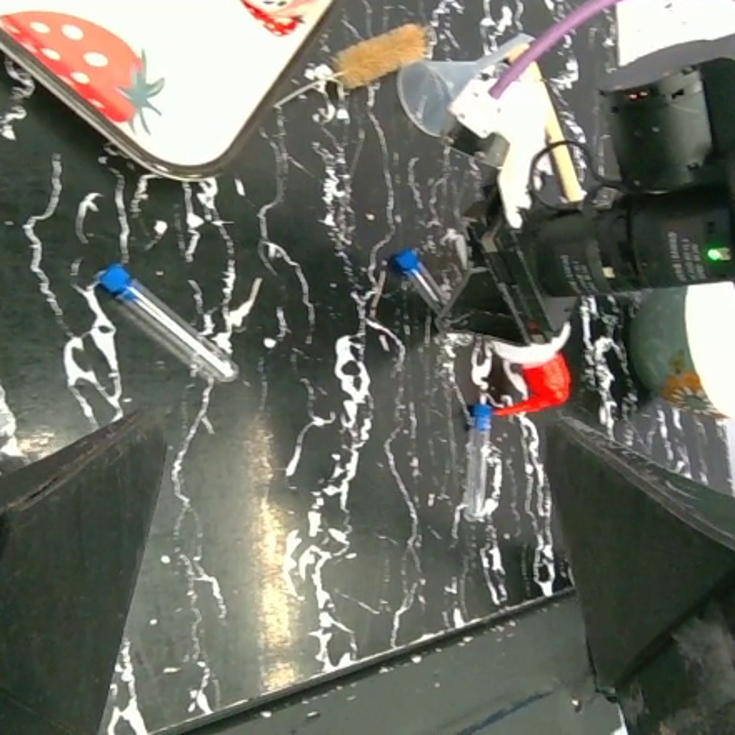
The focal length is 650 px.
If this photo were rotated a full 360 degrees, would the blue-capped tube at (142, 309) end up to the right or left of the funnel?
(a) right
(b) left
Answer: b
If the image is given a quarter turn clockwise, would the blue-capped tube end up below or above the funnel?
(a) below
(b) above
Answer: b
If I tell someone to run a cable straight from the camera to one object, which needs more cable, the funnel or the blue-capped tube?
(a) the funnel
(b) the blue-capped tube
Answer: a
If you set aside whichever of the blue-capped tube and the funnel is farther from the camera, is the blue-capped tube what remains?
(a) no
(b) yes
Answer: b
